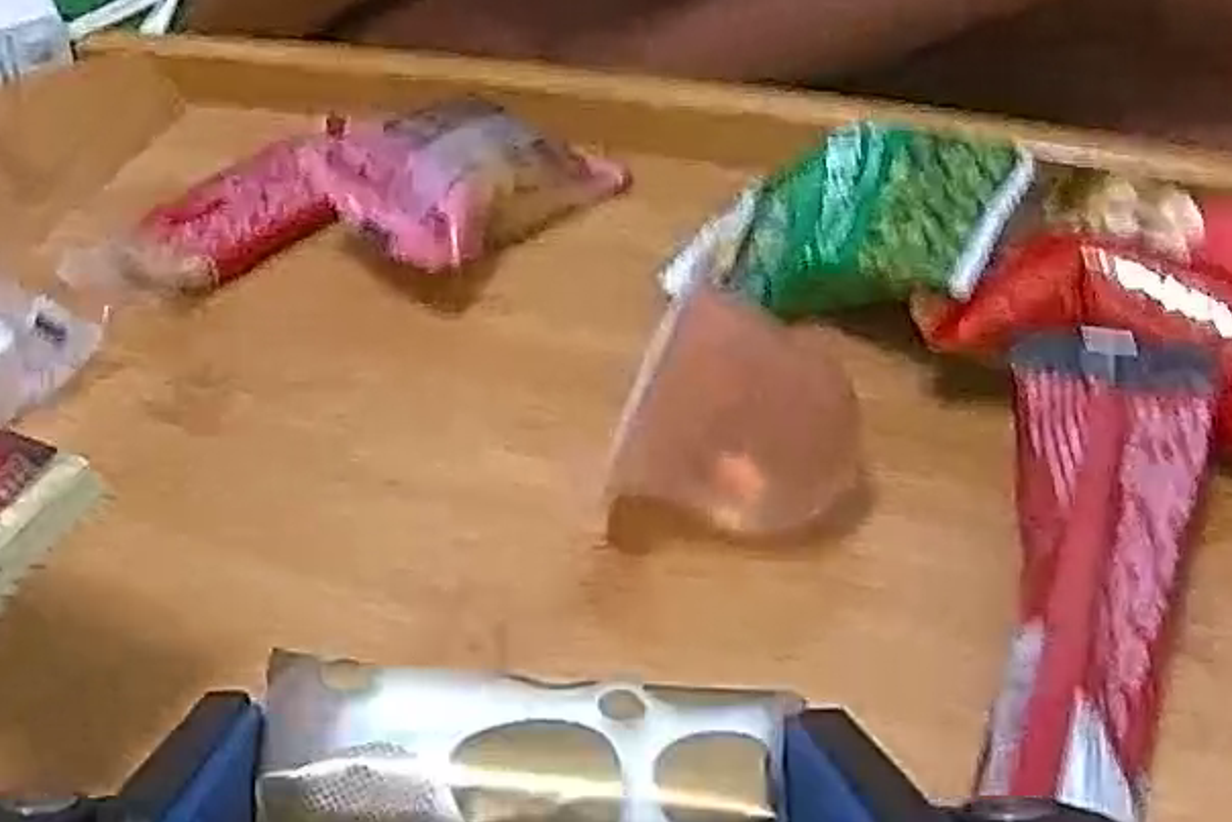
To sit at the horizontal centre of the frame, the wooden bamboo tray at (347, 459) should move right.
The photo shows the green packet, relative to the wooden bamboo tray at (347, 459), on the right.
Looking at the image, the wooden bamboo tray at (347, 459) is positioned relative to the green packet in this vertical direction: down.
